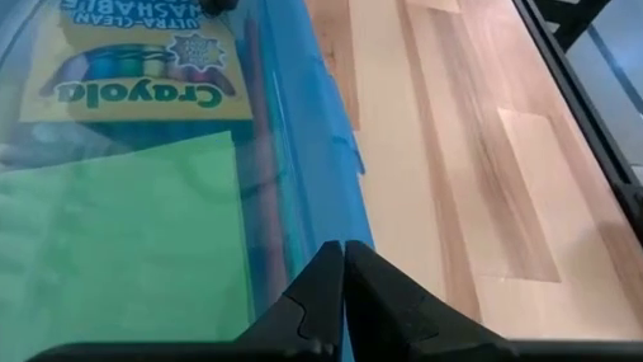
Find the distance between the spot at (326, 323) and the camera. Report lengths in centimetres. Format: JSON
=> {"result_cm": 6}
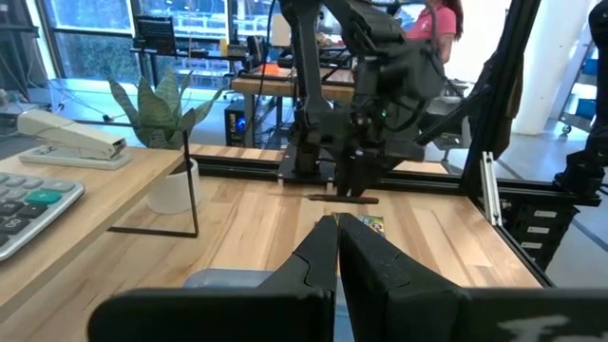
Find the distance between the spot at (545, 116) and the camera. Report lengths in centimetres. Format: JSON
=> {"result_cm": 384}
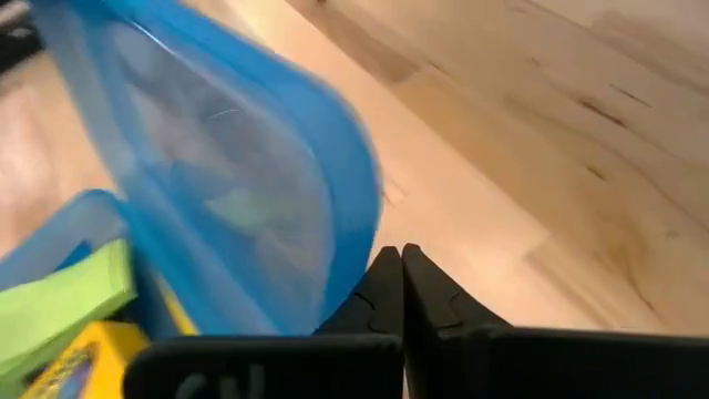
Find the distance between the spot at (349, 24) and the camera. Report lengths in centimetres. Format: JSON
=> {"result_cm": 33}
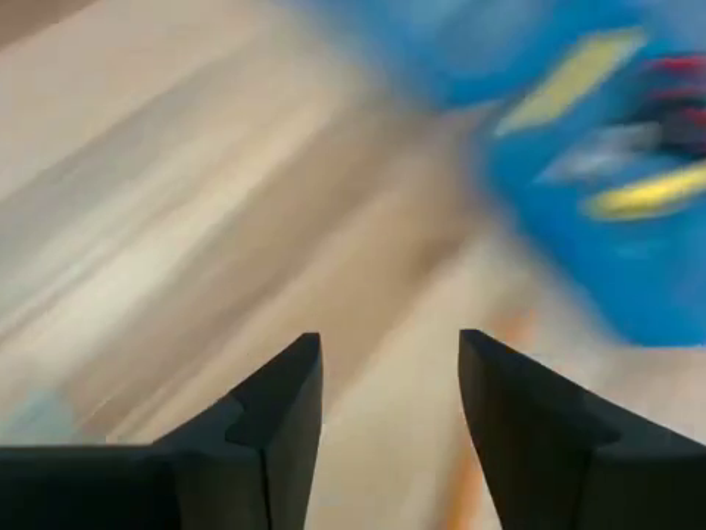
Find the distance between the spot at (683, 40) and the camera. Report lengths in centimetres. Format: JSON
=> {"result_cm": 30}
